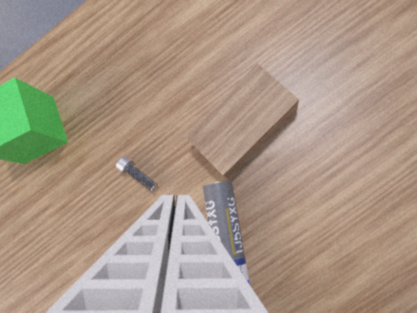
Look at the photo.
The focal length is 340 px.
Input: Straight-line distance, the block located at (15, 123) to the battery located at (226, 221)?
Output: ~164 millimetres.
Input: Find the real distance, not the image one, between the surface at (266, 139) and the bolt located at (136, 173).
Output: ~99 millimetres.
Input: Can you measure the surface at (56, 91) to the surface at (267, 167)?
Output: ~191 millimetres.
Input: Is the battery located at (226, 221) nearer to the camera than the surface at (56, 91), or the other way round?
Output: The battery located at (226, 221).
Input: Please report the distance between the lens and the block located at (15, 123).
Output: ~241 millimetres.
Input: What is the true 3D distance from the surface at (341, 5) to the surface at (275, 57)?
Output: ~60 millimetres.
